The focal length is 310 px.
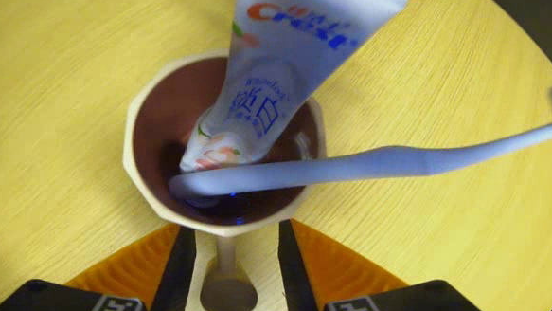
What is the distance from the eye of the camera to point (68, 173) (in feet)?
0.665

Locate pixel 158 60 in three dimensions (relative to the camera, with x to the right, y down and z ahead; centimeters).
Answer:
(-9.8, -8.8, 22.8)

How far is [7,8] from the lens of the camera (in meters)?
0.203

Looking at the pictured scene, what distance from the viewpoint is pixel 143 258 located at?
111 mm

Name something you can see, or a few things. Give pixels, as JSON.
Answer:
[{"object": "cup", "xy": [147, 172]}]

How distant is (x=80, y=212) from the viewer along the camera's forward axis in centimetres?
20.0

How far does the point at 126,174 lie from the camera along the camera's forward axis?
0.211 meters

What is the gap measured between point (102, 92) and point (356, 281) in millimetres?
234

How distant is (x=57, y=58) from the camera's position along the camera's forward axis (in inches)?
8.39

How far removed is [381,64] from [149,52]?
210mm

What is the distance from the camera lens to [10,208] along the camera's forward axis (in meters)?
0.187

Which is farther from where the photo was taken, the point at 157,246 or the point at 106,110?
the point at 106,110

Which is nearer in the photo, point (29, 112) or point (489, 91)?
point (29, 112)

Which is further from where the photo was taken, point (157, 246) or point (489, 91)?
point (489, 91)

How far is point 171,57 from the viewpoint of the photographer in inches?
9.06

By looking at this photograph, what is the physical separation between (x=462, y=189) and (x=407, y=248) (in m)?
0.083

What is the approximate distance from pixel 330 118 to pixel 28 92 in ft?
0.889

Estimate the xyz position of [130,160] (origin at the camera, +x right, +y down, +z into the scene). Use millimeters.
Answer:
(-50, 4, 98)
